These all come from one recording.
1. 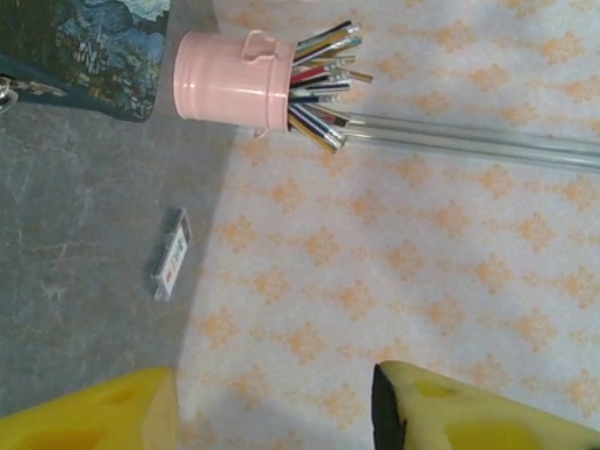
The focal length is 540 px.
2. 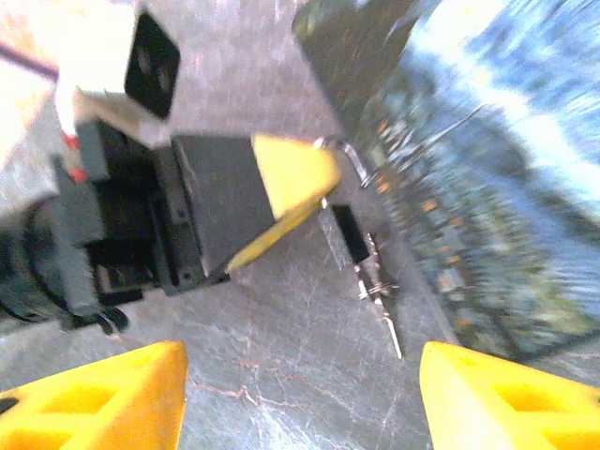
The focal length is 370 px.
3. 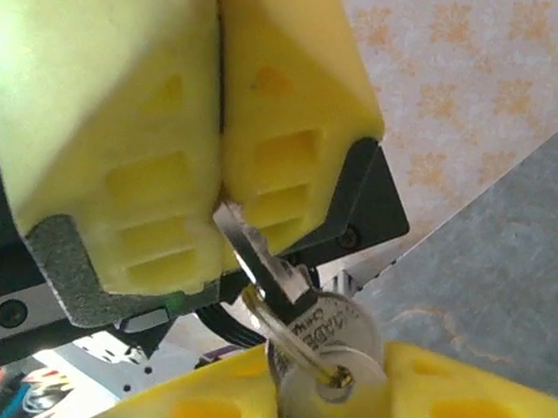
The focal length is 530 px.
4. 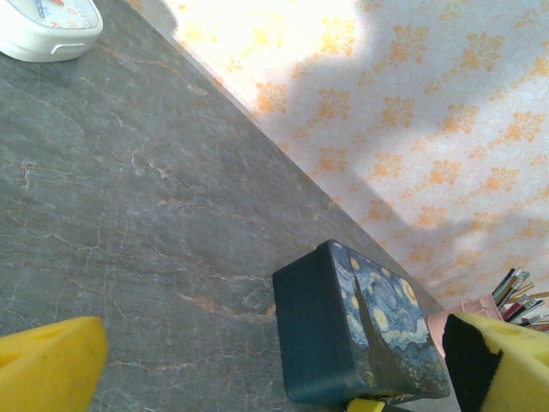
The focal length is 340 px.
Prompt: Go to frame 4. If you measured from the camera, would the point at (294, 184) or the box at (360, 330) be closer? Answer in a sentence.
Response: Weighing the point at (294, 184) against the box at (360, 330) for camera distance, the nearer is the box at (360, 330).

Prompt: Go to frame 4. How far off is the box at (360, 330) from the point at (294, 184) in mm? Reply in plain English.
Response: Straight-line distance, the point at (294, 184) to the box at (360, 330): 266 millimetres.

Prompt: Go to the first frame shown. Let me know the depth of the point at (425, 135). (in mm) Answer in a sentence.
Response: The camera is separated from the point at (425, 135) by 824 millimetres.

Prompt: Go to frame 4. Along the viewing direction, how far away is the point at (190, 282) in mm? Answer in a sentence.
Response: The z-distance from the camera to the point at (190, 282) is 270 millimetres.

